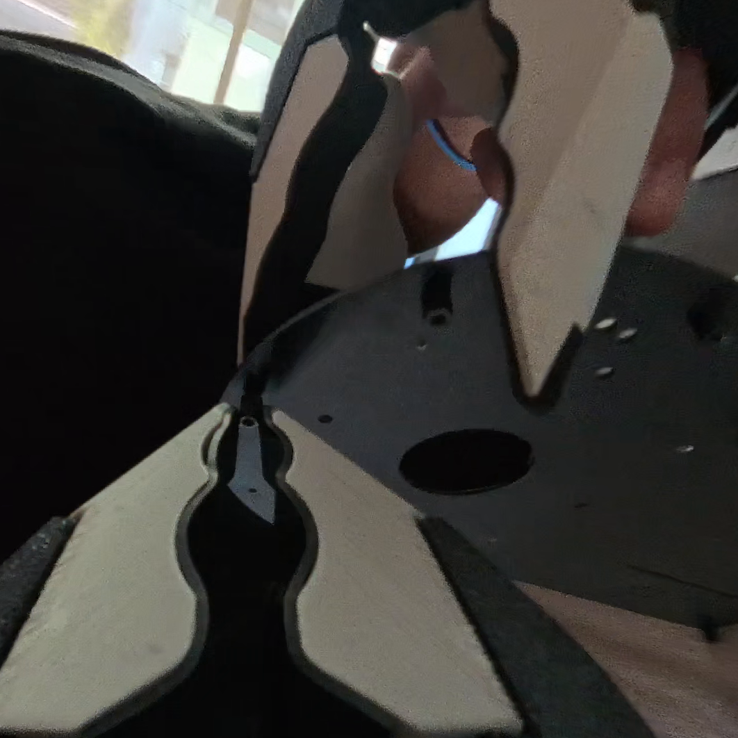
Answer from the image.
Which is nearest the camera out of the surface at [389, 499] and the surface at [445, 480]?
=> The surface at [389, 499] is nearer.
From the camera, how far is the surface at [429, 87]? No need to be exact.
=> The camera is 196 millimeters from the surface at [429, 87].
Of the surface at [387, 348] and the surface at [702, 504], which is a longer way from the camera?
=> The surface at [702, 504], it's more distant.
distance camera the surface at [584, 445]
No need to be exact.
=> The camera is 174 millimeters from the surface at [584, 445].
Distance of the surface at [554, 11] from the lens? No need to be exact.
=> Depth: 123 millimeters.
